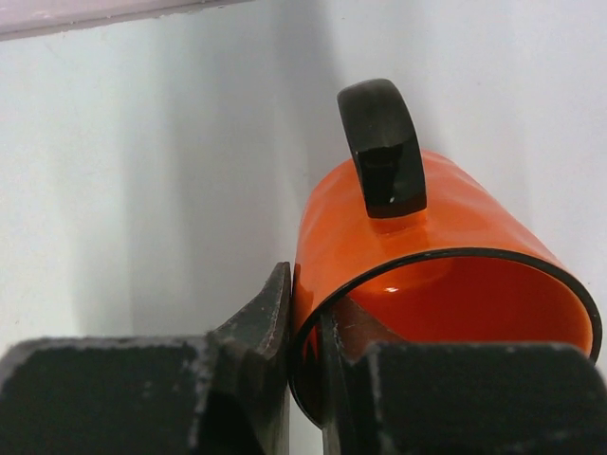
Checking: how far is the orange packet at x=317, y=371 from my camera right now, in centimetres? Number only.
not in the image

Give the pixel coordinates of an orange mug.
x=417, y=246

the depth at the spot at x=592, y=427, in centimetres? Number only.
2.9

Tell me the distance from the viewpoint to the spot at x=395, y=260. Report lengths in centimetres. Number only.
9.1

